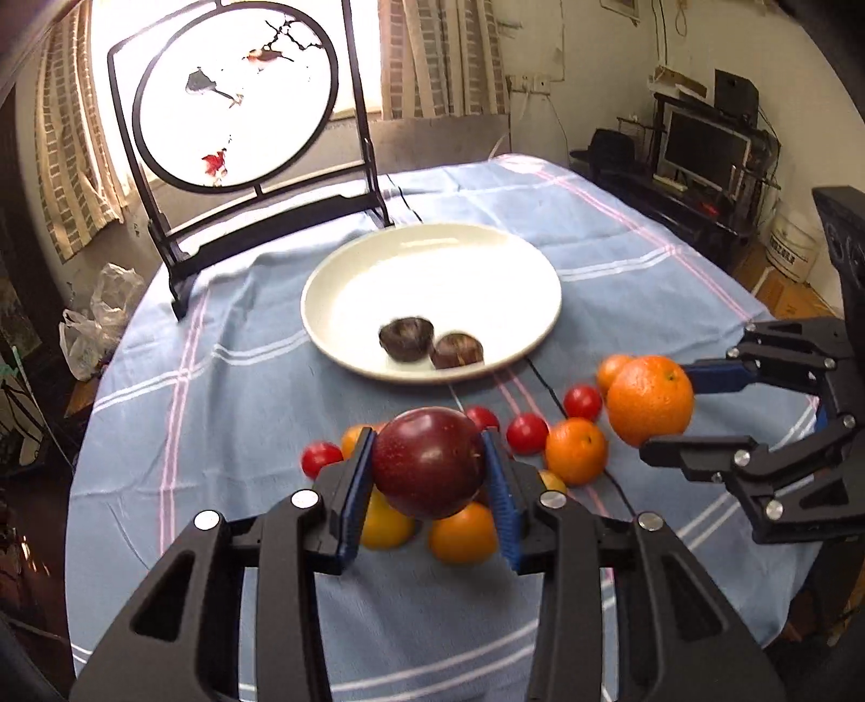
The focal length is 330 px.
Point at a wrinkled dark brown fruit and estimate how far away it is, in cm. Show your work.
Position in the image: (406, 339)
Edge pixels: (379, 339), (432, 339)
Size in pixels = 432 - 379 = 53 px
Physical size ~ 4.3 cm
Distance = focal length * physical size / size in pixels = 330 * 4.3 / 53 = 26.8 cm
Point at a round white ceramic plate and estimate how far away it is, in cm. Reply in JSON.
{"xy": [479, 281], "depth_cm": 35.5}
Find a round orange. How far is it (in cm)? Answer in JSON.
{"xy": [650, 398], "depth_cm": 11.6}
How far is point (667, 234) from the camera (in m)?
0.41
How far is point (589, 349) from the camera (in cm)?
27.5
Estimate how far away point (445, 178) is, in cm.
62.5
